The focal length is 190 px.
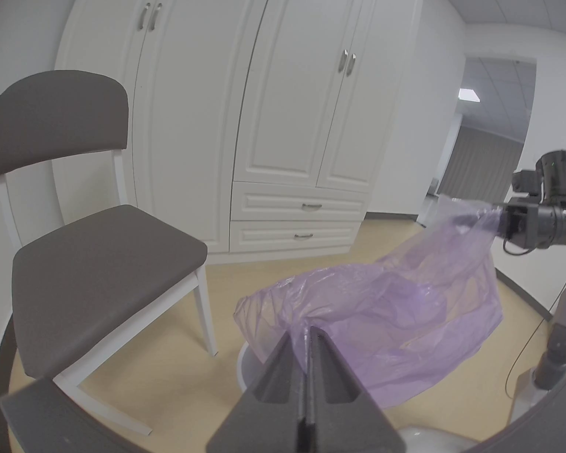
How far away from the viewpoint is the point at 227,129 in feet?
2.22

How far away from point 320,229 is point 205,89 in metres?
0.86

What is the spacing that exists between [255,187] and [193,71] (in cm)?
51.4

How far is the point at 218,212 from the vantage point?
83.1 cm

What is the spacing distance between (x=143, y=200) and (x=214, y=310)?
532mm

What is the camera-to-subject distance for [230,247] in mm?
943

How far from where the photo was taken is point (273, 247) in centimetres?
103.3

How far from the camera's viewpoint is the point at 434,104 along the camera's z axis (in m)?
1.47

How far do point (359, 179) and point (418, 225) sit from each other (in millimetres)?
1827

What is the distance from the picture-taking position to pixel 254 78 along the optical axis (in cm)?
60.7

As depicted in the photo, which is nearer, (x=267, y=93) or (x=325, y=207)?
(x=267, y=93)

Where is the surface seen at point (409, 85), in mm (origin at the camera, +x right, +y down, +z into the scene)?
(1133, -1336, 1290)

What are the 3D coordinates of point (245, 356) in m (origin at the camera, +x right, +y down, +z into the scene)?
(-0.091, 0.293, 0.380)

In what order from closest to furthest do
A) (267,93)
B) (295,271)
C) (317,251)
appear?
(267,93) < (295,271) < (317,251)

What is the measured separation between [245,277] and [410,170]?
2.06 metres

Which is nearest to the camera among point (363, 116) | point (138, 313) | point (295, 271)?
point (138, 313)

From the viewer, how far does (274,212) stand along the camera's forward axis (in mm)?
918

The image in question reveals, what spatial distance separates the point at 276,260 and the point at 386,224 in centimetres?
148.7

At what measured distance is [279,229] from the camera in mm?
981

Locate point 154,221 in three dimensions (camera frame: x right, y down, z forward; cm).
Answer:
(-31.9, -1.3, 42.9)

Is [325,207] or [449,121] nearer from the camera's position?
[325,207]

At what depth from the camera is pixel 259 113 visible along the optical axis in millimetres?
684

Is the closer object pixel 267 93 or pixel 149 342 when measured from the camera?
pixel 149 342
